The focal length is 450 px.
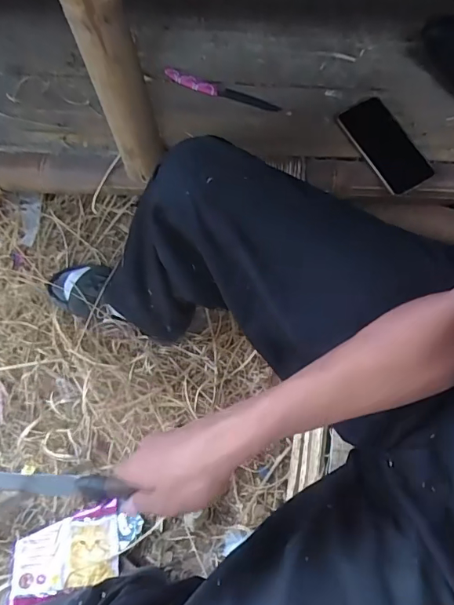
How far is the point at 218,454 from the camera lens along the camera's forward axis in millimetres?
342

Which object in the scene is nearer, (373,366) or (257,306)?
(373,366)

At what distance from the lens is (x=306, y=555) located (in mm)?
367

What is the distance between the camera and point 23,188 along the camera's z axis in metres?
0.738

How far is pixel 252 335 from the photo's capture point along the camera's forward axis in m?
0.508

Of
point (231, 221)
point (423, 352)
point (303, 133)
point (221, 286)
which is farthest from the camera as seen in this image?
point (303, 133)

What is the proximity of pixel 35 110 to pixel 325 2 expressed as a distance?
49.3 cm

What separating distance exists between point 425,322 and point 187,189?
248 mm

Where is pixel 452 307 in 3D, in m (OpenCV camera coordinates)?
(0.174, 0.004, 0.337)

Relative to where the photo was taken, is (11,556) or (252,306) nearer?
(252,306)

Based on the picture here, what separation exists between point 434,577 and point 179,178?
40.7 centimetres

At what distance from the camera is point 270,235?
44.0 cm

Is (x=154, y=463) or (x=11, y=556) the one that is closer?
(x=154, y=463)

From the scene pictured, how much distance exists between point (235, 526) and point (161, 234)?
0.541m

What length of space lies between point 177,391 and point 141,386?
0.064 metres

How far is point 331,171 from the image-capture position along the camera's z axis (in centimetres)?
69.2

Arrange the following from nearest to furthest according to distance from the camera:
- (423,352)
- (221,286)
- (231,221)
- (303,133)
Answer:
(423,352)
(231,221)
(221,286)
(303,133)

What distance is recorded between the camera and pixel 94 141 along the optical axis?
716 millimetres

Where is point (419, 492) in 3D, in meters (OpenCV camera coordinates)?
(0.164, 0.161, 0.369)

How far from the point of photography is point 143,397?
808mm

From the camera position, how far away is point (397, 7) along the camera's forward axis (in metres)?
0.754

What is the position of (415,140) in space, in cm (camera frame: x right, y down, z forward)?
(29.6, -25.3, 68.8)

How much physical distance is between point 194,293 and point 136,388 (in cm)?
34.3
